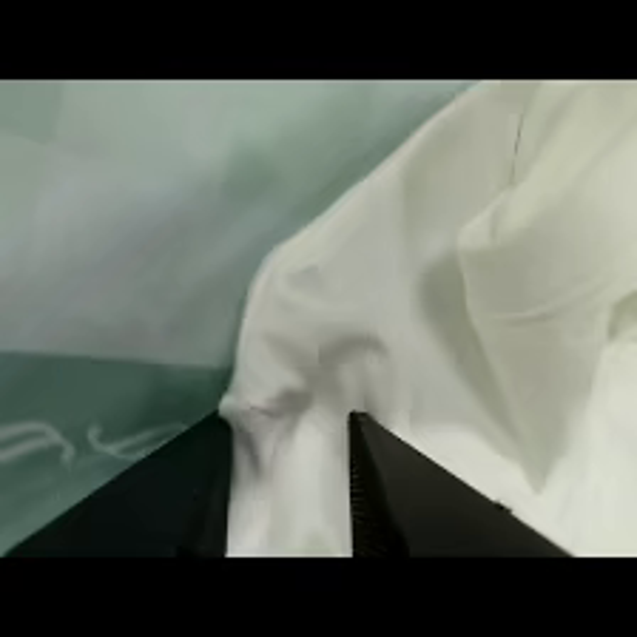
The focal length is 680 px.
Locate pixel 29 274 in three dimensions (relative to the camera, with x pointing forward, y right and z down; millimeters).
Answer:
(127, -50, -10)

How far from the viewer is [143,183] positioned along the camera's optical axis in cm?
13.3

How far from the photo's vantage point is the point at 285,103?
14.6 cm

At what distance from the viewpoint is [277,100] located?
145mm

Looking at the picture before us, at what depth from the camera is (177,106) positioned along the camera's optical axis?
13.2 centimetres

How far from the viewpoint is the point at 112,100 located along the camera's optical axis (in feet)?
0.408

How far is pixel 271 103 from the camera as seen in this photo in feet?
0.472

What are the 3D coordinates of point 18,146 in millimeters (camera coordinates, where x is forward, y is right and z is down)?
(118, -48, -32)

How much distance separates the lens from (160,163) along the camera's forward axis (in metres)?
0.134

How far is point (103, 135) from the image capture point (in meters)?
0.126

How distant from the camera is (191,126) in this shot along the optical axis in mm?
135
